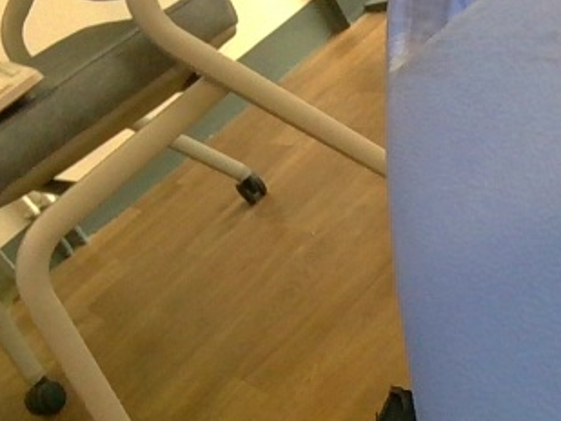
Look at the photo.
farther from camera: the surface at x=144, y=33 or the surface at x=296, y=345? The surface at x=296, y=345.
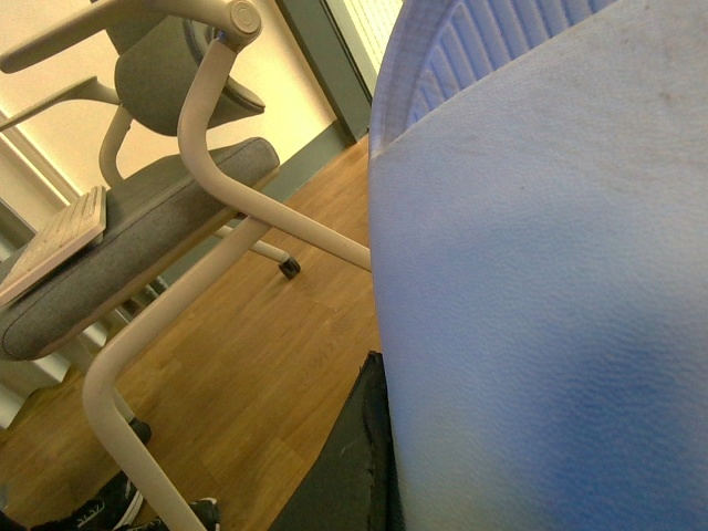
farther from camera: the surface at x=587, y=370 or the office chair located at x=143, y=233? The office chair located at x=143, y=233.
